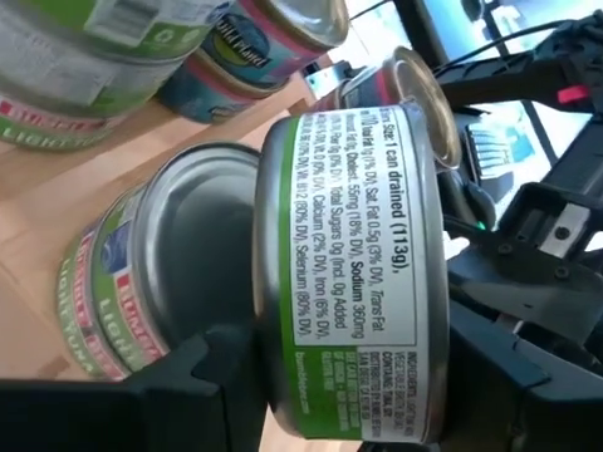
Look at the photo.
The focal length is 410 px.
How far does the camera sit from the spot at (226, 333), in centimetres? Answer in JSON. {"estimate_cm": 7.4}
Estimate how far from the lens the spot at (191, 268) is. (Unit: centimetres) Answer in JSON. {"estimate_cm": 11.2}
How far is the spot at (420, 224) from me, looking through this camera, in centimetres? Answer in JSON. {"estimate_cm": 7.3}
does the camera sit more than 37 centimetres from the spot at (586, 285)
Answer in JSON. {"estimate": false}
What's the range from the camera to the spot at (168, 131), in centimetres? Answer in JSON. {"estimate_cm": 20.9}
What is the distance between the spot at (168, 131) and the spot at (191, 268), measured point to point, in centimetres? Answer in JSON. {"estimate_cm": 12.0}
